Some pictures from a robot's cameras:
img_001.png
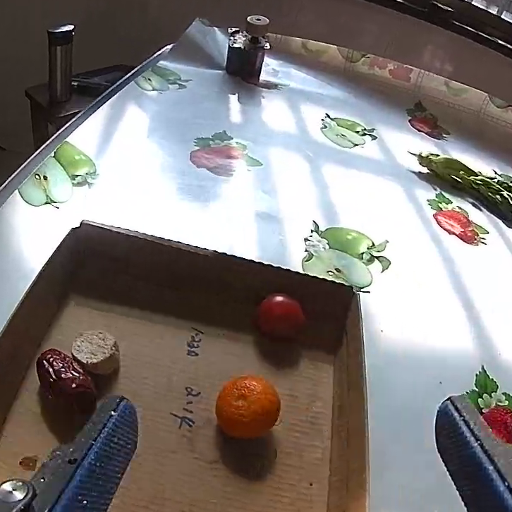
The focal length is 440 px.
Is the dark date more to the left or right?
left
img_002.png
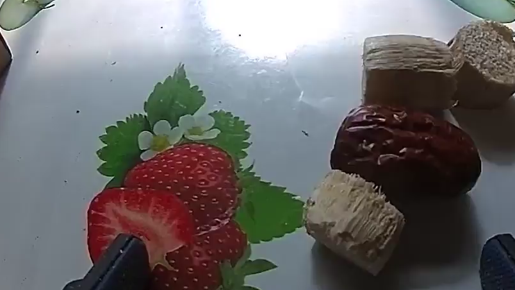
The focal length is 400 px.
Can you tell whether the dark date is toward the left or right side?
right
